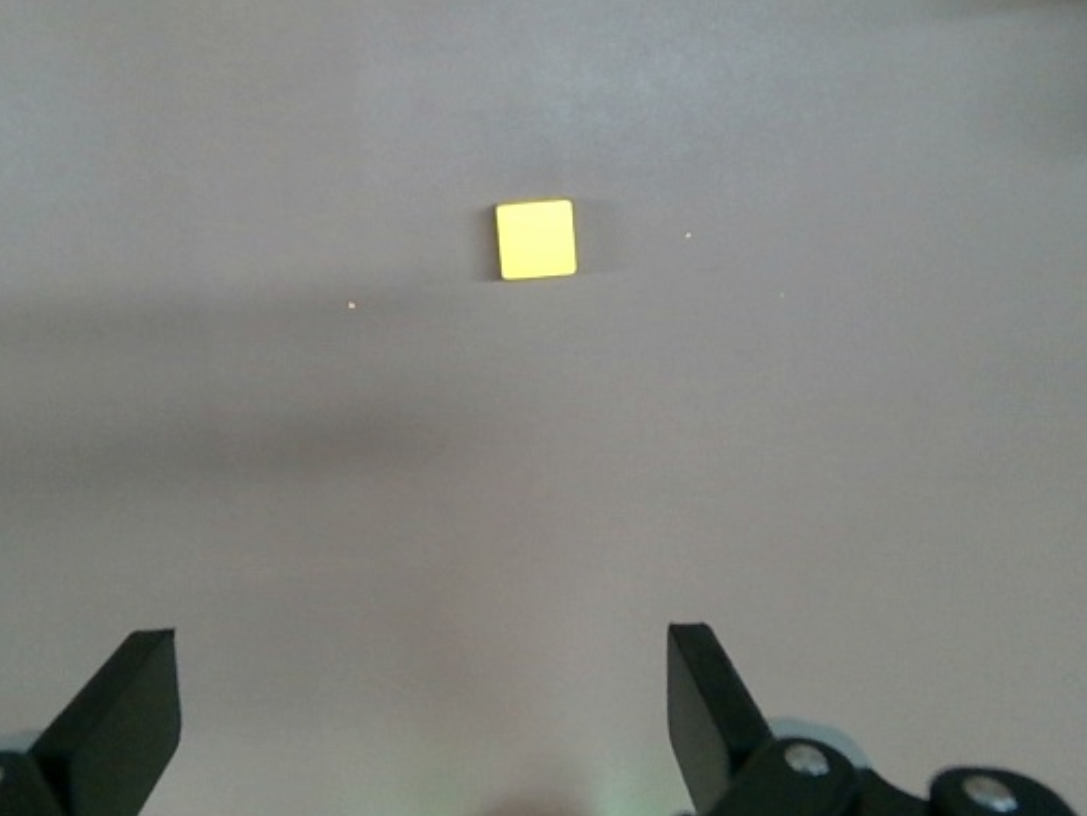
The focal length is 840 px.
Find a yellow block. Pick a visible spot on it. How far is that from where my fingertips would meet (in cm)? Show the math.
Where the fingertips would meet: at (424, 642), depth ≈ 16.4 cm
Yellow block: at (532, 229), depth ≈ 55.5 cm
Ahead = object depth - fingertip depth = 55.5 - 16.4 = 39.1 cm
Right of the fingertips ≈ 4.7 cm
Down from the fingertips ≈ -13.3 cm
Distance = √(ahead² + right² + down²) = √(39.1² + 4.7² + (-13.3)²) = 41.6 cm
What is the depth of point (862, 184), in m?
0.579
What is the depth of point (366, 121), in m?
0.577
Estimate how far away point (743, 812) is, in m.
0.095
